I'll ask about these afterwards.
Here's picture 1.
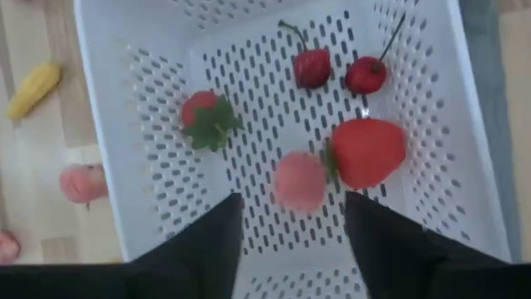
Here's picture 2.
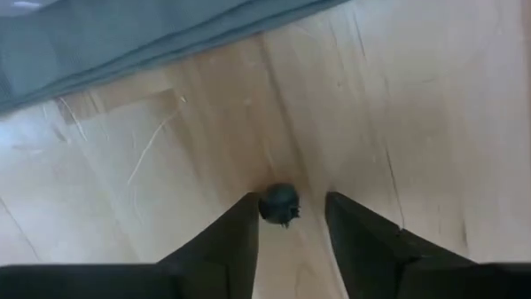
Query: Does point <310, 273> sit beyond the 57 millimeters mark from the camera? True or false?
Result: True.
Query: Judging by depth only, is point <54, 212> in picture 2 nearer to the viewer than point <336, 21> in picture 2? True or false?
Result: False.
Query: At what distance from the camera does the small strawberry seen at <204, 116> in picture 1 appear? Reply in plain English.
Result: Approximately 176 millimeters.
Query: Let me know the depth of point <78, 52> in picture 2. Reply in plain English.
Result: It's roughly 87 millimeters from the lens.
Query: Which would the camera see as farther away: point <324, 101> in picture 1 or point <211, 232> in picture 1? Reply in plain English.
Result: point <324, 101> in picture 1
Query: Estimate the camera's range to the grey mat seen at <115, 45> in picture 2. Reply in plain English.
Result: About 87 millimeters.
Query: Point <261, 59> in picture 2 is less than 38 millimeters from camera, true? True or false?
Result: False.
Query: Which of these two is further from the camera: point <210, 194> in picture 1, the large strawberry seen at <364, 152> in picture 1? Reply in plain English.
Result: I think point <210, 194> in picture 1.
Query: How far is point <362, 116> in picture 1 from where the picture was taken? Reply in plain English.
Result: I'd say 182 millimeters.
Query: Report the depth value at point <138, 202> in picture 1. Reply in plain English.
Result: The camera is 139 millimeters from point <138, 202> in picture 1.
